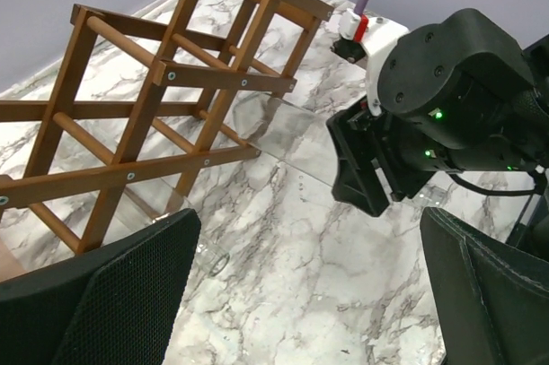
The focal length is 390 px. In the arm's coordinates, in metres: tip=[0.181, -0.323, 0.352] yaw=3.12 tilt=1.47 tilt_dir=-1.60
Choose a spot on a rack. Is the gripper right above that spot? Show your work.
Rack: at (0, 193)
Spot straight below the gripper: (303, 354)
Offset right in the image ≈ -0.212 m
Offset up in the image ≈ 0.066 m
Image right, in the arm's axes = (cos(yaw), sin(yaw)) = (cos(3.12), sin(3.12)) = (-1.000, 0.022)
Image up, in the arm's axes = (-sin(yaw), cos(yaw)) = (-0.022, -1.000)
Move = offset right × image right + offset up × image up = -0.212 × (-1.000, 0.022) + 0.066 × (-0.022, -1.000) = (0.211, -0.071) m
Goal = tip + move = (0.181, -0.323) + (0.211, -0.071) = (0.392, -0.394) m
Length of the move = √(0.211² + (-0.071)²) = 0.223 m
Lined up (within 0.02 m)? 0.223 ≥ 0.02, so no
